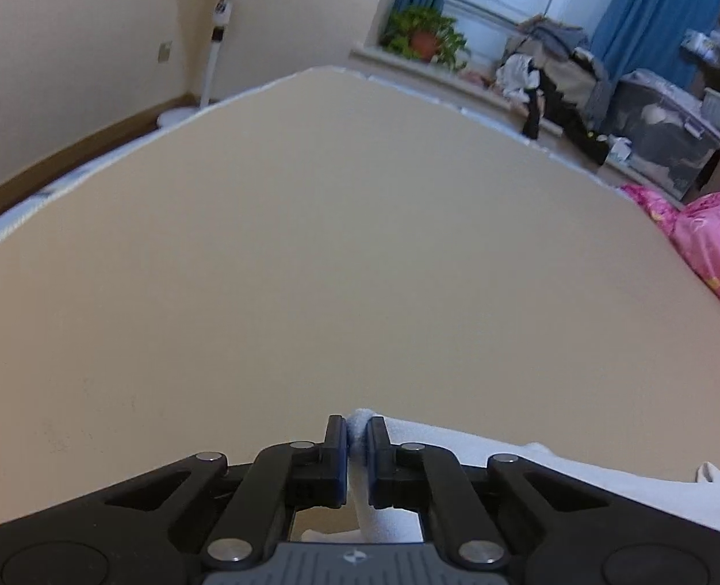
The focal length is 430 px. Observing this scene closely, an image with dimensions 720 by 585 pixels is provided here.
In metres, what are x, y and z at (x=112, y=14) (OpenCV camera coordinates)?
(-0.884, -1.027, 1.104)

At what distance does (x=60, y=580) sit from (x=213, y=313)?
24.8cm

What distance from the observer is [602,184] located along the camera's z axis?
130.5 cm

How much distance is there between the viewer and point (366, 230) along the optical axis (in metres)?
0.436

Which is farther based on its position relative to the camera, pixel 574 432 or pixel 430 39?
pixel 430 39

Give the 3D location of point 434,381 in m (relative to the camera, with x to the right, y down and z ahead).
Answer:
(0.053, 0.063, 0.296)

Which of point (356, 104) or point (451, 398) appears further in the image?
point (356, 104)

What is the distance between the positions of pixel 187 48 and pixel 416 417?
6.529ft

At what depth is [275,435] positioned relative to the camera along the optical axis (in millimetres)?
224

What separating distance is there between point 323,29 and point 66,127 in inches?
45.68

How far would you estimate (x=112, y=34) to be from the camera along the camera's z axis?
1.164 metres

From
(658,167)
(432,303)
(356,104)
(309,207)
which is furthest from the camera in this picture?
(658,167)

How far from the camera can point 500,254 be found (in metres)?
0.501

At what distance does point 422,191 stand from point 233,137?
272 mm

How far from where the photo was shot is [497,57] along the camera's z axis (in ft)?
7.010

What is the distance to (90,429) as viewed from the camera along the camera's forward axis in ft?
0.606

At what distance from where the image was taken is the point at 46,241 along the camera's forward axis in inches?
11.02

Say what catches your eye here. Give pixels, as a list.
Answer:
- white garment (629, 491)
